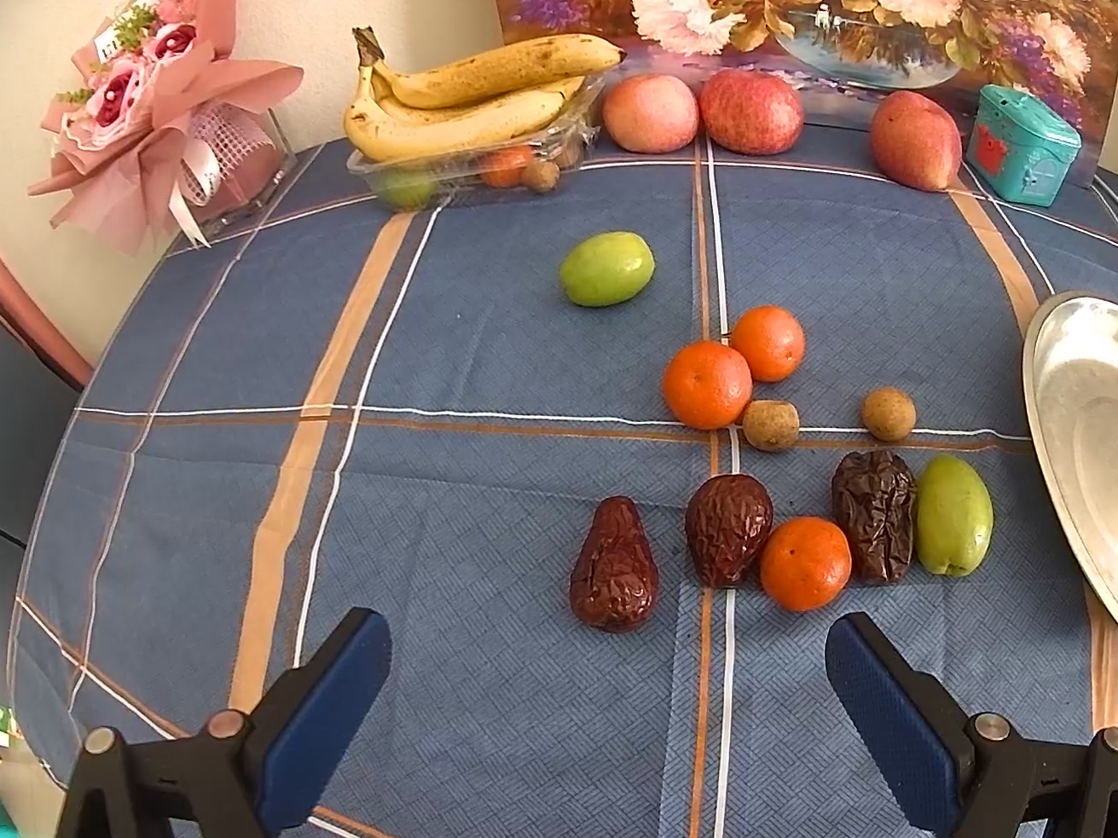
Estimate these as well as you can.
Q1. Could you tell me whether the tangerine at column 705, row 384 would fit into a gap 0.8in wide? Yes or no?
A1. No

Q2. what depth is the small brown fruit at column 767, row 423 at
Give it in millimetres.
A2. About 218mm

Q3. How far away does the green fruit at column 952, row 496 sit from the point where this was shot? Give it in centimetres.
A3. About 18.1cm

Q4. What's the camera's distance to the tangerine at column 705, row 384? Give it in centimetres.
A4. About 22.0cm

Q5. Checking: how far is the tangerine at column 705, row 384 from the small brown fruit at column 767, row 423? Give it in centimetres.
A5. About 3.1cm

